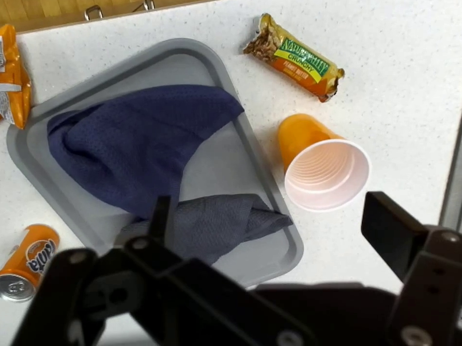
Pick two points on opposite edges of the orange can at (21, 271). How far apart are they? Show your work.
Real span ≈ 11.3 cm
Edges: (7, 299), (45, 225)
Span in the image = √((45 − 7)² + (299 − 225)²) = 83 px
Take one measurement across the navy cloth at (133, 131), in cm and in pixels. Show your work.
Real span ≈ 16.0 cm
Edges: (89, 192), (168, 85)
Span in the image = √((168 − 89)² + (192 − 85)²) = 133 px
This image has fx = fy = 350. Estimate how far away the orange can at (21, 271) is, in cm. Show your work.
Depth = focal length × real span / span in the image = 350 × 11.3 / 83 = 47.7 cm
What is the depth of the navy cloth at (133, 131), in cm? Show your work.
Depth = focal length × real span / span in the image = 350 × 16.0 / 133 = 42.1 cm
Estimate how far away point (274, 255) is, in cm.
58.6
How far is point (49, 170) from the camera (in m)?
0.495
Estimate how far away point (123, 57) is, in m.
0.425
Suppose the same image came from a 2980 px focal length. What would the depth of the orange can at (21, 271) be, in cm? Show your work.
Depth = focal length × real span / span in the image = 2980 × 11.3 / 83 = 405.7 cm
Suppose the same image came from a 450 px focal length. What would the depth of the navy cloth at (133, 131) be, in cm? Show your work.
Depth = focal length × real span / span in the image = 450 × 16.0 / 133 = 54.1 cm
